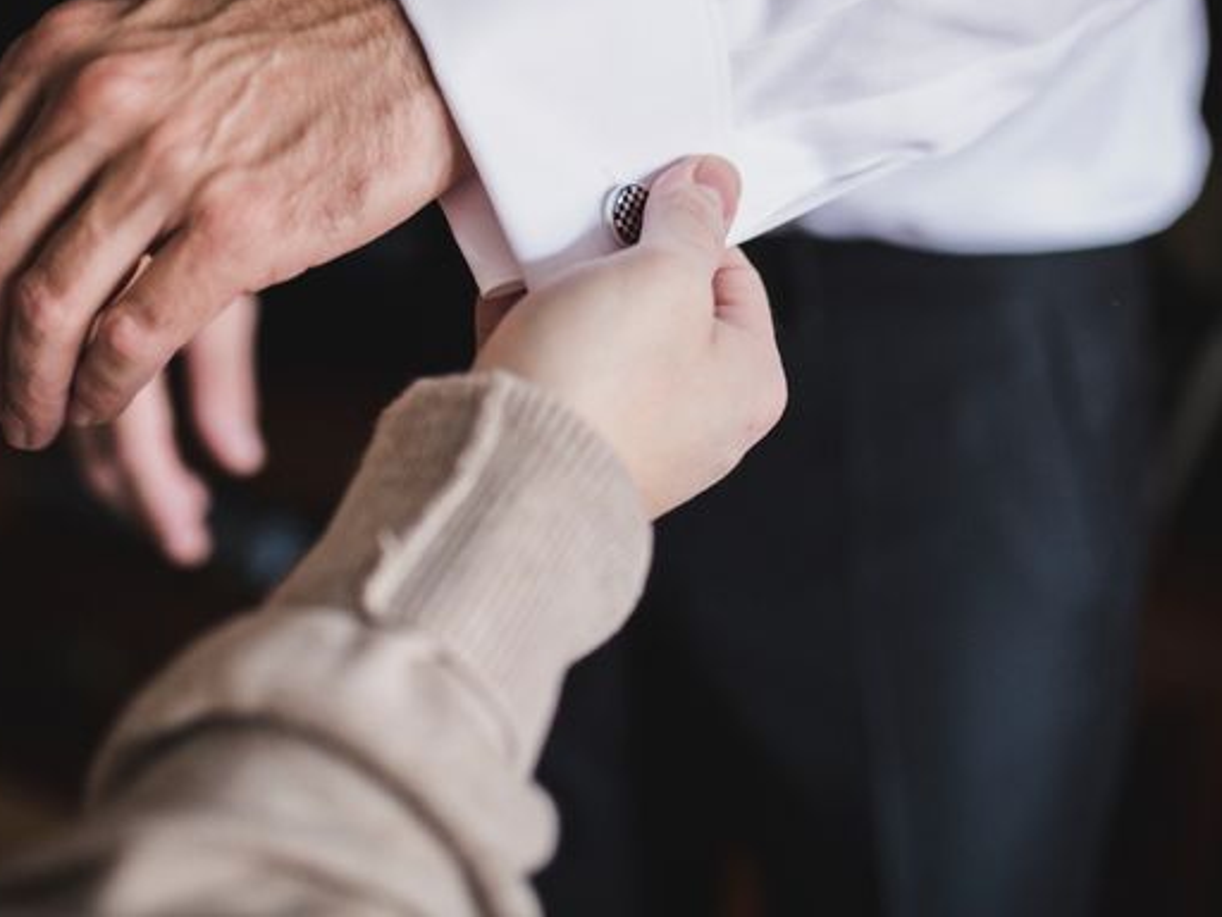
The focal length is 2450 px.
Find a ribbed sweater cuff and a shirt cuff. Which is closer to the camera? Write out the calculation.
Ribbed sweater cuff: pixel (488, 540), depth ≈ 54.8 cm
Shirt cuff: pixel (562, 46), depth ≈ 67.1 cm
Compare the depths: 54.8 < 67.1
Closer to the camera: ribbed sweater cuff
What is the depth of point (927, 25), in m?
0.70
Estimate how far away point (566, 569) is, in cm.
55.7
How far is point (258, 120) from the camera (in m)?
0.64
